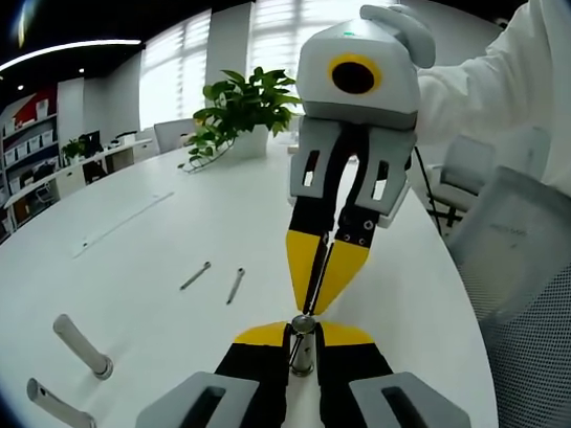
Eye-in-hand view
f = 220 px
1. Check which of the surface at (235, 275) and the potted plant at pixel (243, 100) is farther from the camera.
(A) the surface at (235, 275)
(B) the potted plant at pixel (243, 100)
B
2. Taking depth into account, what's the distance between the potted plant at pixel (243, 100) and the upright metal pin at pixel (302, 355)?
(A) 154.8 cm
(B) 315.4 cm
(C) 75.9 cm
C
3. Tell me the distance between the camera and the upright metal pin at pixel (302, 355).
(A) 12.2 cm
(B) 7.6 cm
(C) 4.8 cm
A
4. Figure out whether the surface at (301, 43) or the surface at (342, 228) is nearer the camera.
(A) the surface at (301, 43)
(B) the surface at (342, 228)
B
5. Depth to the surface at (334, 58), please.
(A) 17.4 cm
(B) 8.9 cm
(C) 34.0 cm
B
